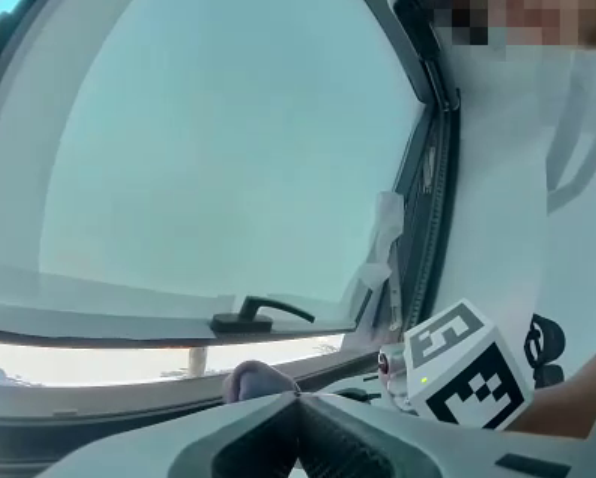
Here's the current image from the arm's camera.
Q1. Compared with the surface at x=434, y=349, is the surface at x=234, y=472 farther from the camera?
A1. No

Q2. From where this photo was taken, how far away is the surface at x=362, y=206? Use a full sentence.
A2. From the viewpoint of this photo, the surface at x=362, y=206 is 567mm away.

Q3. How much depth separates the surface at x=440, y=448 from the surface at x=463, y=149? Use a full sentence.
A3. From the camera, the surface at x=463, y=149 is more distant than the surface at x=440, y=448 by 566mm.

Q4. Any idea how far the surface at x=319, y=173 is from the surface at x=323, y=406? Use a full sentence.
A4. The distance of the surface at x=319, y=173 from the surface at x=323, y=406 is about 414mm.

